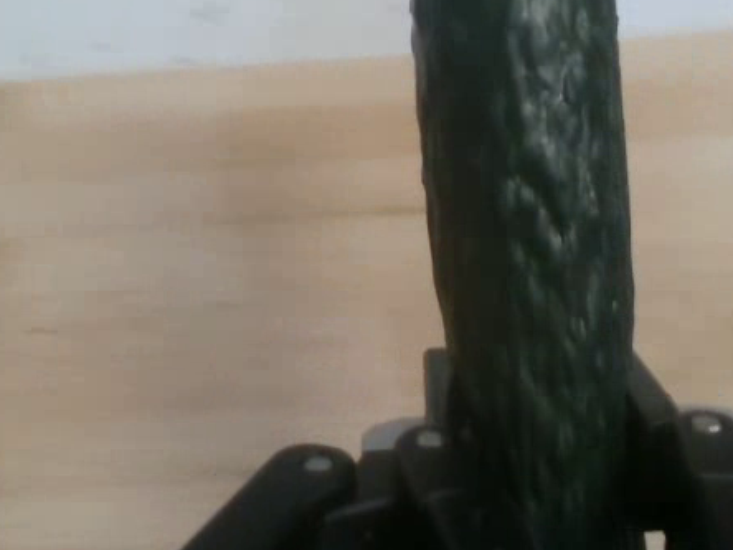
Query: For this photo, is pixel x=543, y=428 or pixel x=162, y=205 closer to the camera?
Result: pixel x=543, y=428
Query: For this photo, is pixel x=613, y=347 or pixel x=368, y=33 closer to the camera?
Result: pixel x=613, y=347
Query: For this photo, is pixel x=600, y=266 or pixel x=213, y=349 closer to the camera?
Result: pixel x=600, y=266
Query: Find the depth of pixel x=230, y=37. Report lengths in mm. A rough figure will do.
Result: 416
